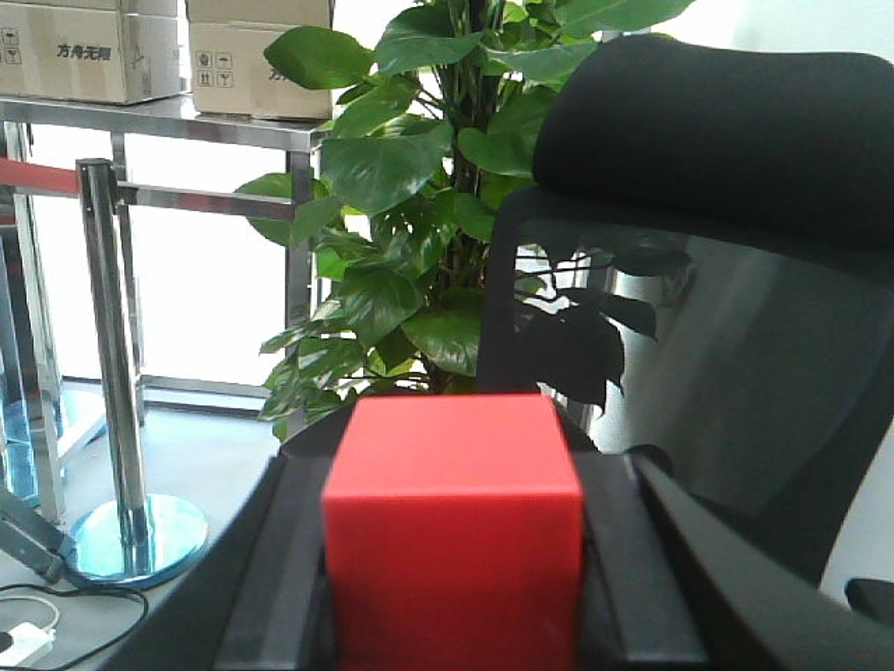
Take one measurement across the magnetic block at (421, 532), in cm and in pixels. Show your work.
True size ≈ 2.9 cm
Opposite edges: (326, 532), (580, 532)
Size in pixels = 580 − 326 = 254 px
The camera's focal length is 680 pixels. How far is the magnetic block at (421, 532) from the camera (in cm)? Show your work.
Depth = focal length × true size / size in pixels = 680 × 2.9 / 254 = 7.8 cm
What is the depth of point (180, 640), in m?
0.067
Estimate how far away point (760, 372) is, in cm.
77.9
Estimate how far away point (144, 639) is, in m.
0.069
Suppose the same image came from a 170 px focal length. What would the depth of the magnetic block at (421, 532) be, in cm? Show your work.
Depth = focal length × true size / size in pixels = 170 × 2.9 / 254 = 1.9 cm
